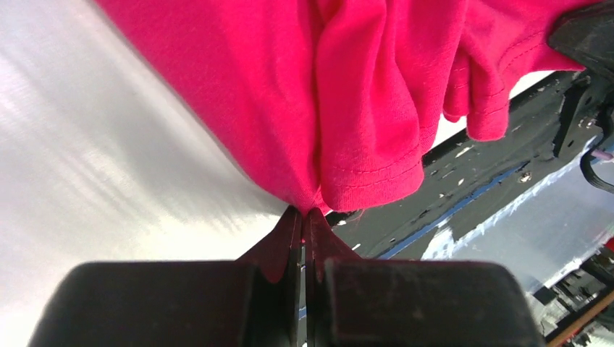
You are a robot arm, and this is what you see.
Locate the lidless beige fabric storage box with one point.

can't see any lidless beige fabric storage box

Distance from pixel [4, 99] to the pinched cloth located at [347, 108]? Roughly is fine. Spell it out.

nine centimetres

